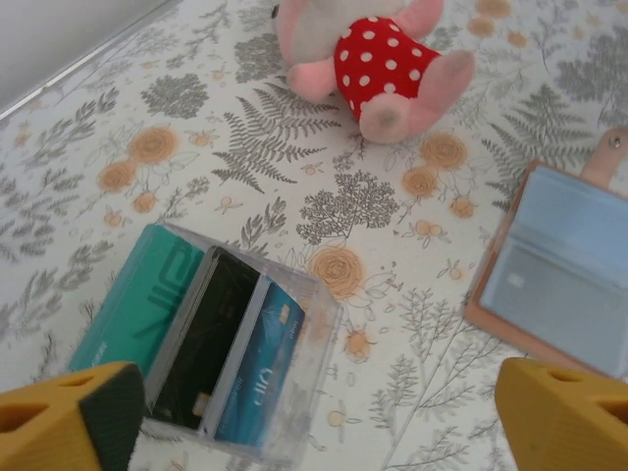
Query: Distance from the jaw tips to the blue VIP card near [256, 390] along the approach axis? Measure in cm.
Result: Approx. 8.9 centimeters.
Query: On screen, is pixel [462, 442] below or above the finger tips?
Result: Below.
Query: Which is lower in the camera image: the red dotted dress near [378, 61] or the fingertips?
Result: The fingertips.
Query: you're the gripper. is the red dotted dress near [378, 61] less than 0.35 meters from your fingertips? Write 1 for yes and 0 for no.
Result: 1
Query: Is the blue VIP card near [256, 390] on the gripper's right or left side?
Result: Left.
